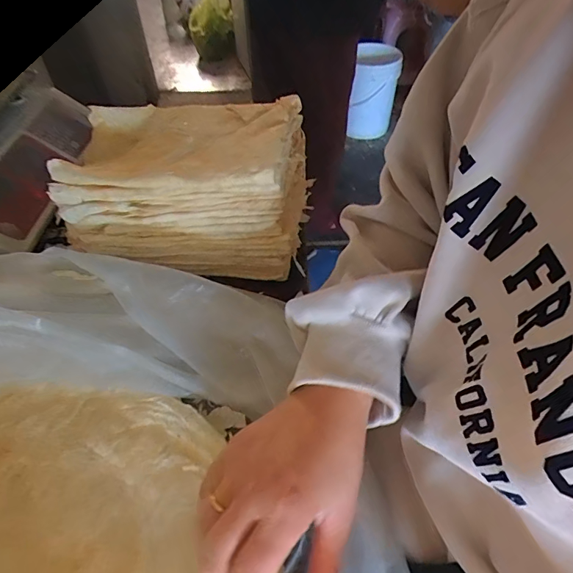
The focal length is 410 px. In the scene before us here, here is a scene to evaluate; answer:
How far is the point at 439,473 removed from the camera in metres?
0.287

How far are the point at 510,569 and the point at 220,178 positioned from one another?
0.376m

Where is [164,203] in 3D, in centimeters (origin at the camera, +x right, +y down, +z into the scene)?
(-13.2, -9.0, 44.9)

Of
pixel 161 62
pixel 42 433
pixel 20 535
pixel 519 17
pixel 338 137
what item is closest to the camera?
pixel 519 17

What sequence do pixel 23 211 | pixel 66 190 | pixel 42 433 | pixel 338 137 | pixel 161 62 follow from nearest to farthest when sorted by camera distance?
pixel 42 433
pixel 66 190
pixel 23 211
pixel 338 137
pixel 161 62

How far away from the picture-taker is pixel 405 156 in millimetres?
318

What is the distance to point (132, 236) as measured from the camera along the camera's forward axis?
478mm

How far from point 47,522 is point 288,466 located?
0.220 m

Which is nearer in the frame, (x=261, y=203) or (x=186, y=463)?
(x=186, y=463)

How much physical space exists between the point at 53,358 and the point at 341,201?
184.8 cm

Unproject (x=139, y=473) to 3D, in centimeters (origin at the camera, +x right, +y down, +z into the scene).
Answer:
(-12.3, 15.6, 34.5)

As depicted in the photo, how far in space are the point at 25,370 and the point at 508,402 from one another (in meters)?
0.397

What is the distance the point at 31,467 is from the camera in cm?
35.5

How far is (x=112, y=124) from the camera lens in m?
0.555

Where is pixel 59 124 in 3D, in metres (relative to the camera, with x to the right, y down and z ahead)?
(-0.353, -0.252, 0.644)

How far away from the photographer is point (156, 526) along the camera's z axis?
1.044 ft

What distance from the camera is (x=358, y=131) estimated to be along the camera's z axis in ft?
6.388

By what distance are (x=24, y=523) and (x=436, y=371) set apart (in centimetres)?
33.5

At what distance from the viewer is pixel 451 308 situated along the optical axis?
0.883 feet

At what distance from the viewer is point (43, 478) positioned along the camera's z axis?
1.140 ft

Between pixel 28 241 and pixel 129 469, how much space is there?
0.333 metres

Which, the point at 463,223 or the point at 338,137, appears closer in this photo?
the point at 463,223

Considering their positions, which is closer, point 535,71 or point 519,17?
point 535,71
